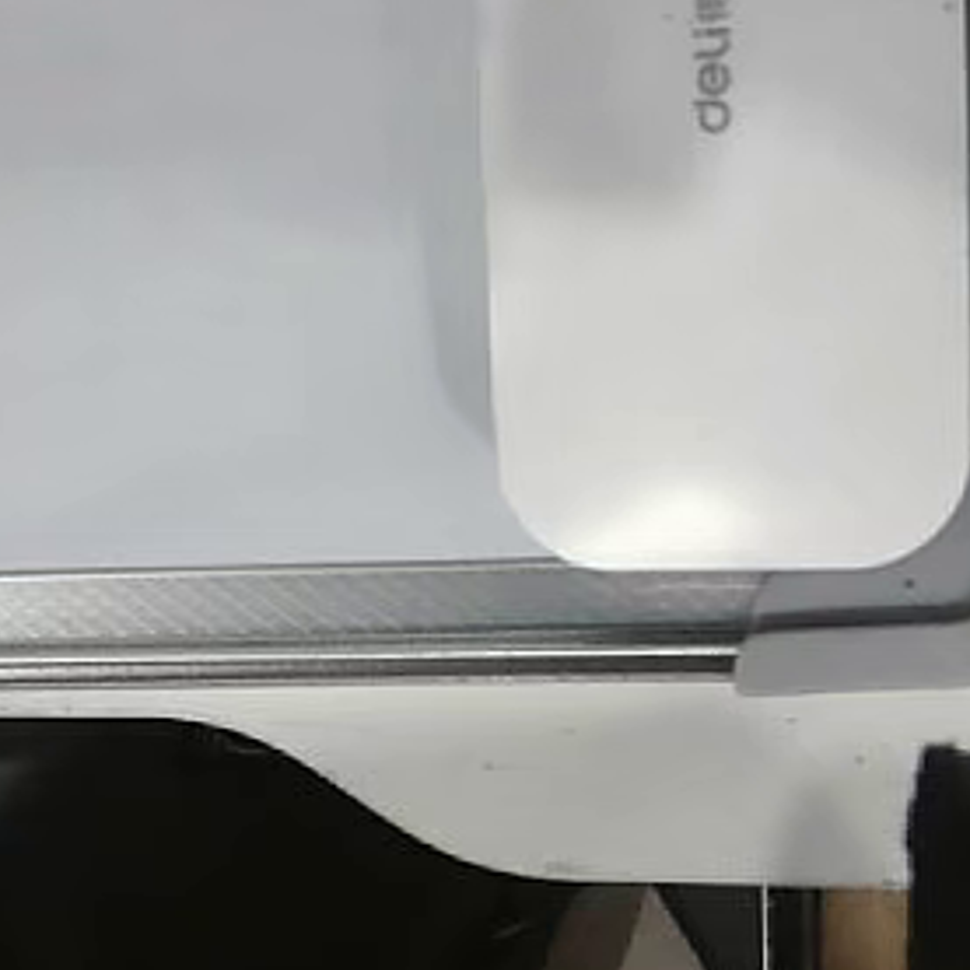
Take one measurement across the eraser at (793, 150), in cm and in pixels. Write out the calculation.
Actual span ≈ 6.1 cm
Endpoints: (480, 153), (967, 149)
Span in the image = sqrt((967 - 480)^2 + (153 - 149)^2) = 487 px
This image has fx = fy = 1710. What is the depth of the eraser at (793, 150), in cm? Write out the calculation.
Distance from the camera = focal length * actual span / span in the image = 1710 * 6.1 / 487 = 21.4 cm
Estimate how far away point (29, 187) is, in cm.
27.0
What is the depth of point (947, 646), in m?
0.238
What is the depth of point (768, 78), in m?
0.214
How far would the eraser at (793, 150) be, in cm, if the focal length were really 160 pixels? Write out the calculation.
Distance from the camera = focal length * actual span / span in the image = 160 * 6.1 / 487 = 2.0 cm
